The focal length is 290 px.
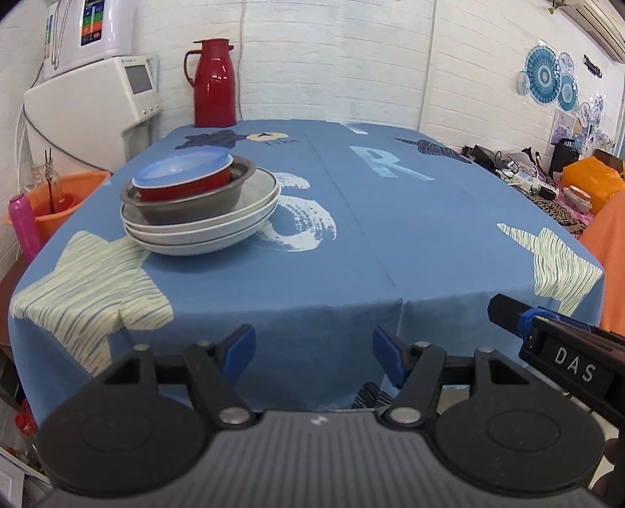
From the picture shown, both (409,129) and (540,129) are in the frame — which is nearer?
(409,129)

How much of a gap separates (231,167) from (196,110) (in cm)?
66.9

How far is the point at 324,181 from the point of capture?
45.0 centimetres

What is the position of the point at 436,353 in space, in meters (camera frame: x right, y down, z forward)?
(0.041, 0.033, 0.095)

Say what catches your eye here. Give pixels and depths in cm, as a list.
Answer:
- blue tablecloth [352, 242]: 31.2 cm

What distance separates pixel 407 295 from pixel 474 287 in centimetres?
8.0

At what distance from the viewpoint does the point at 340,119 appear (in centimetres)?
96.8

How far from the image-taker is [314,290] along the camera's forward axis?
248mm

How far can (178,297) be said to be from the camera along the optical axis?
0.730 ft

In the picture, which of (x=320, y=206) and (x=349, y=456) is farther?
(x=320, y=206)

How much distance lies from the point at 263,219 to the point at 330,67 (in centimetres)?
85.1

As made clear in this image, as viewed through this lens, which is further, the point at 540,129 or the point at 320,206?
the point at 540,129

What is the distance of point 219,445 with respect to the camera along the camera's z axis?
1.88 inches

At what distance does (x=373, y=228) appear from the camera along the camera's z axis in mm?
344

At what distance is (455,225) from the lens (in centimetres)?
37.4

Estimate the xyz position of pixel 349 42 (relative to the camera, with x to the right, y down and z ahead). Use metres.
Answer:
(0.091, -0.748, 0.798)

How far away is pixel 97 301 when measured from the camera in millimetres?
203

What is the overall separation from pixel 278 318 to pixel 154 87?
0.960m
